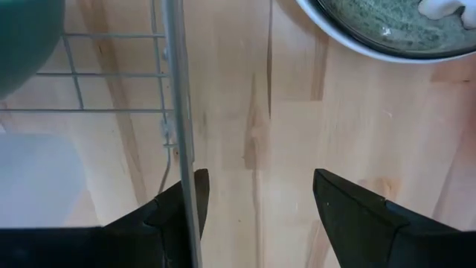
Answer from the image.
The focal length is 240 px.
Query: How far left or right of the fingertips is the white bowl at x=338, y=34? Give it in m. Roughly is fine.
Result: Should be 0.05 m right.
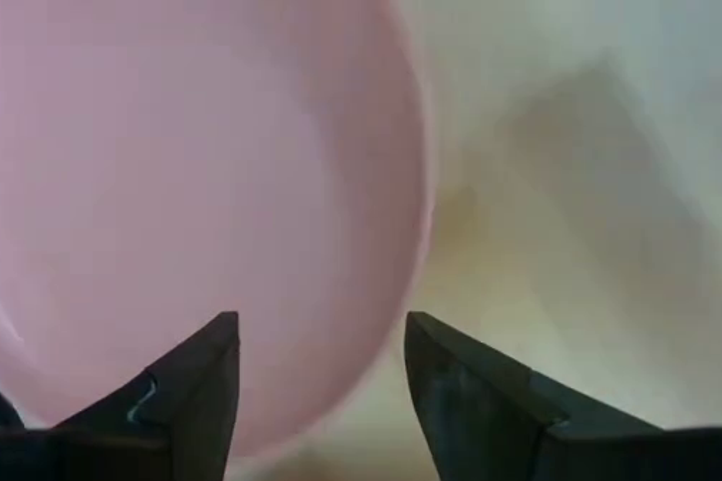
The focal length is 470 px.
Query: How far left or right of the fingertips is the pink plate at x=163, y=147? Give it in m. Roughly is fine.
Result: Should be 0.06 m left.
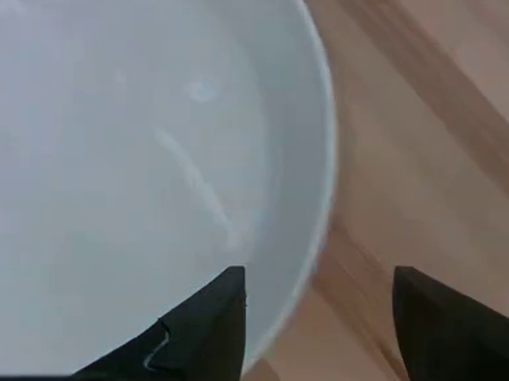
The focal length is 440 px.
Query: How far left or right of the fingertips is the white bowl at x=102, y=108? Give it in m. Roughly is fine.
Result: Should be 0.09 m left.
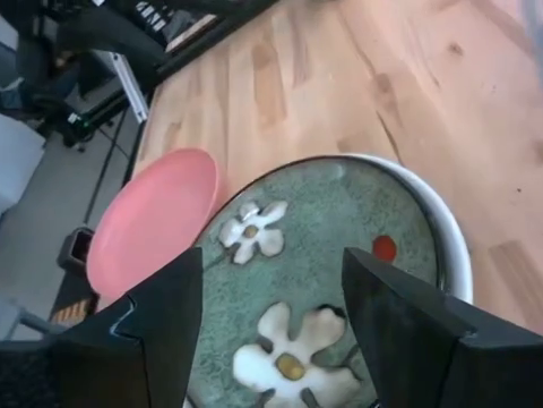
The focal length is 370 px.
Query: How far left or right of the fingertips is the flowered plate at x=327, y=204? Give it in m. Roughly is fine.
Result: Should be 0.05 m right.
